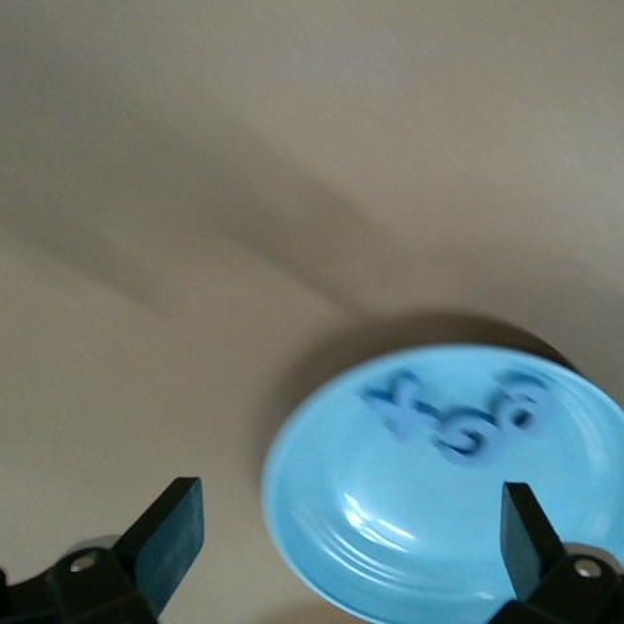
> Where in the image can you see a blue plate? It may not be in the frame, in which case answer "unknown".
(394, 520)
